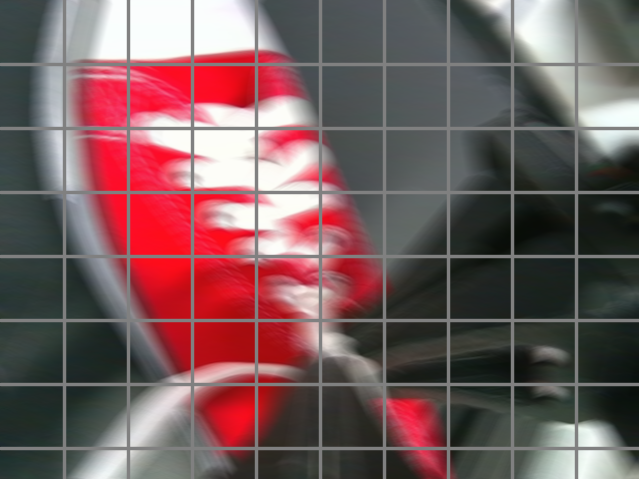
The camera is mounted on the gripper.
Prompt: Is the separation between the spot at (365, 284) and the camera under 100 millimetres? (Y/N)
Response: N

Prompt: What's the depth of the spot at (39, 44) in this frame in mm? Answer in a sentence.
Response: The spot at (39, 44) has a depth from the camera of 137 millimetres.

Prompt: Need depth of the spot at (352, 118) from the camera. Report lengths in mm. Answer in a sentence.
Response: The camera is separated from the spot at (352, 118) by 221 millimetres.

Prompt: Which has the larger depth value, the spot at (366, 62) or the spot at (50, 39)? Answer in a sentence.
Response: Of the spot at (366, 62) and the spot at (50, 39), the more remote from the camera is the spot at (366, 62).

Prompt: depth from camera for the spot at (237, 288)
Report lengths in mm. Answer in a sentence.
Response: The camera is separated from the spot at (237, 288) by 130 millimetres.

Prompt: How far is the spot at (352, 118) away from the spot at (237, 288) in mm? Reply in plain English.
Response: Straight-line distance, the spot at (352, 118) to the spot at (237, 288): 133 millimetres.

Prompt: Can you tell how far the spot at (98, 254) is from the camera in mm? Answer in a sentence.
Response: The distance from the camera to the spot at (98, 254) is 116 millimetres.

